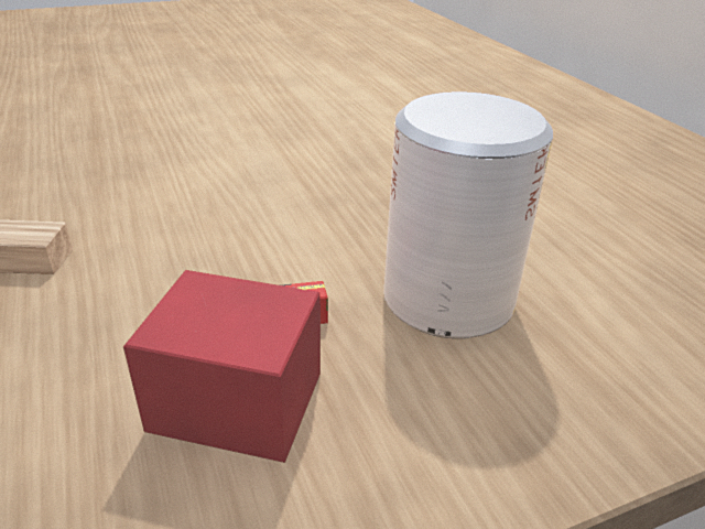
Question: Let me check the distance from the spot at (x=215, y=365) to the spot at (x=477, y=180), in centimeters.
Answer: 13.5cm

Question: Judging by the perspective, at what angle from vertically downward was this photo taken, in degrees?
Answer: 56 deg

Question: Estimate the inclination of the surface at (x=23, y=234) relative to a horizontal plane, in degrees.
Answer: 0 deg

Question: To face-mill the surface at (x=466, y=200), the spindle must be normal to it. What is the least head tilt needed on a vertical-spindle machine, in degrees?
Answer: 90 deg

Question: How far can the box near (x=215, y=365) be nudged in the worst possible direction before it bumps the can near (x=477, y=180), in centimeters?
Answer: 5.6cm

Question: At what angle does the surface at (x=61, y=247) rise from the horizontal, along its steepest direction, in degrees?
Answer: 90 deg

